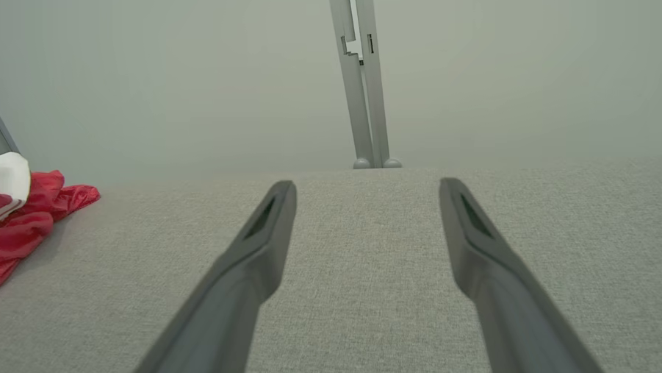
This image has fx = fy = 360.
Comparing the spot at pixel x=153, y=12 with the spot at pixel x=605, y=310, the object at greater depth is the spot at pixel x=153, y=12.
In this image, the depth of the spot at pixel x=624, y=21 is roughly fifty-four centimetres.
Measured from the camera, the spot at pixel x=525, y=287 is seven centimetres away.
